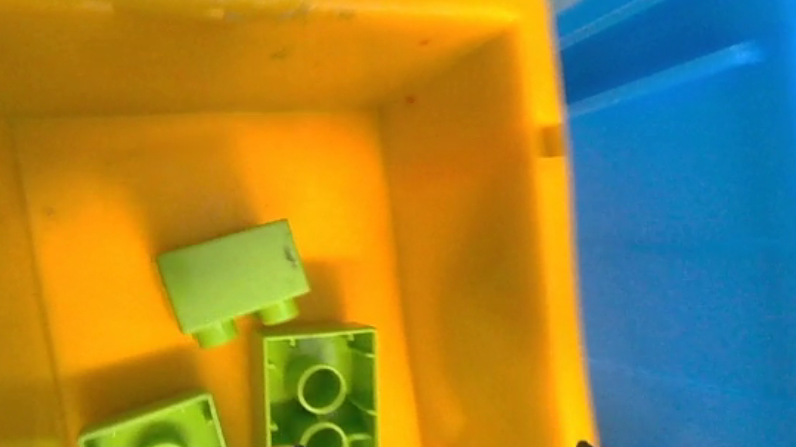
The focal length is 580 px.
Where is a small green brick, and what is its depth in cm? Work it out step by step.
Location: (238, 275)
Opposite edges: (172, 305), (299, 263)
Apparent size = √((299 - 172)² + (305 - 263)²) = 134 px
Real size ≈ 3.1 cm
Depth = focal length · real size / apparent size = 580 · 3.1 / 134 = 13.4 cm
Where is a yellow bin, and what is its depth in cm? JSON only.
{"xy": [163, 99], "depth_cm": 14.0}
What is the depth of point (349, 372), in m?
0.164
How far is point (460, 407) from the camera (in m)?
0.170
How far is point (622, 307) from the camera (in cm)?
17.0
